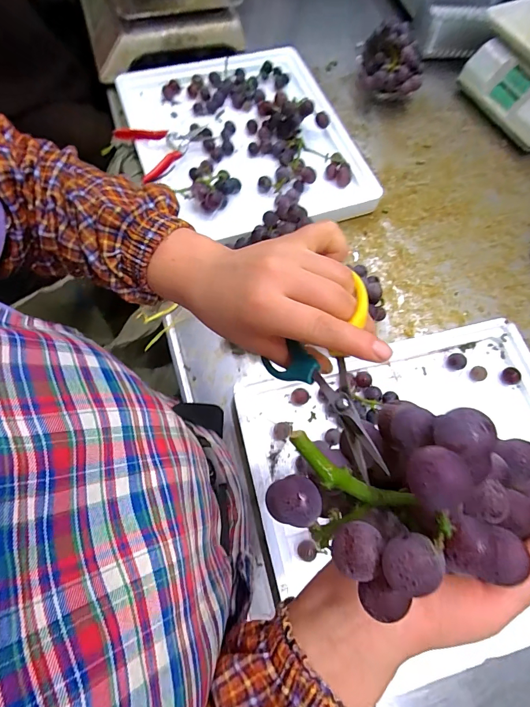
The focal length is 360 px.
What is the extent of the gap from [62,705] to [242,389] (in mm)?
383

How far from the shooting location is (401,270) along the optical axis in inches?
24.80

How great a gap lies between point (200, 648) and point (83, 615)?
3.10 inches

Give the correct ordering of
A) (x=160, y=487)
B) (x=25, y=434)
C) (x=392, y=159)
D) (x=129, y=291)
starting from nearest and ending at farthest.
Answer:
(x=25, y=434), (x=160, y=487), (x=129, y=291), (x=392, y=159)

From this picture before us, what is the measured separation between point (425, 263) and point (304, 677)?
1.990ft

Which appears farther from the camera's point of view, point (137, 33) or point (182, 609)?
point (137, 33)

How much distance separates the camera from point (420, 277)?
2.059ft

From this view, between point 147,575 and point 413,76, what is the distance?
0.920 metres

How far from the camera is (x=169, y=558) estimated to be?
207mm

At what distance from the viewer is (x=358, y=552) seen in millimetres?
162

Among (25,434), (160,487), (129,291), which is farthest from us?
(129,291)

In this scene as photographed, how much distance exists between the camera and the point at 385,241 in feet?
2.138

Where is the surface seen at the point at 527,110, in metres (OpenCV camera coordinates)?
(0.486, -0.451, 0.676)

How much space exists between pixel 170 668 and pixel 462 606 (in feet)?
0.501

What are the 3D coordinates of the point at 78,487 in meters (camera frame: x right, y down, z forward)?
(-0.098, 0.070, 0.191)

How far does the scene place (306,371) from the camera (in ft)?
0.764

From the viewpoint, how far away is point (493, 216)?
0.672 metres

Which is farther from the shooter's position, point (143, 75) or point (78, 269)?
point (143, 75)

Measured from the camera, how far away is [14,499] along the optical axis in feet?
0.537

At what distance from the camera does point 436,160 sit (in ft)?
2.368

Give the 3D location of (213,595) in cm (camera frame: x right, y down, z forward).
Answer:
(-3.4, 16.3, 24.6)

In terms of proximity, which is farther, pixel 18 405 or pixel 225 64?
pixel 225 64

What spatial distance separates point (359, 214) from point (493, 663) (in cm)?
66.9
